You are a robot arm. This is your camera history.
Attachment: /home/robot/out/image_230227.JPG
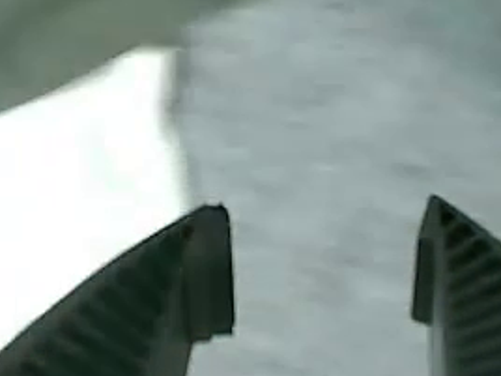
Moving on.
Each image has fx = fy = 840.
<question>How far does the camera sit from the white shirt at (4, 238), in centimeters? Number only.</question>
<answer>20.6</answer>
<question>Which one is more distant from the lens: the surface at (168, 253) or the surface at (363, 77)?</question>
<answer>surface at (363, 77)</answer>
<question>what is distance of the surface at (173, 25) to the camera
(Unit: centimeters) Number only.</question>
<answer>18.1</answer>
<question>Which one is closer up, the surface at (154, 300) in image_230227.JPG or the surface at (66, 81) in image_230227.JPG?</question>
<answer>surface at (154, 300) in image_230227.JPG</answer>
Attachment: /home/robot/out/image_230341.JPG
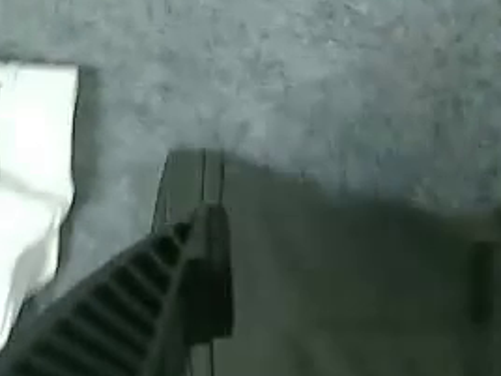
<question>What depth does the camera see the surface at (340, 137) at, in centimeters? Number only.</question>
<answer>28.8</answer>
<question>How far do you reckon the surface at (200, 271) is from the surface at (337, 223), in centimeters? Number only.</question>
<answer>15.3</answer>
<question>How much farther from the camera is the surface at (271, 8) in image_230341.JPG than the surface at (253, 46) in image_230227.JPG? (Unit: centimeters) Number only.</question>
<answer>7.8</answer>
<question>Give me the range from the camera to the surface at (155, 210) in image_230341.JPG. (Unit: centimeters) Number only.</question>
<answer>27.8</answer>
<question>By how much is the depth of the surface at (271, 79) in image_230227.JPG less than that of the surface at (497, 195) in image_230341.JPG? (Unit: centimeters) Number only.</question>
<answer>6.8</answer>
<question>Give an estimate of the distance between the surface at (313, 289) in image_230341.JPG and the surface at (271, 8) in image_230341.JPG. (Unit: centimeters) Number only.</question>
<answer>10.1</answer>
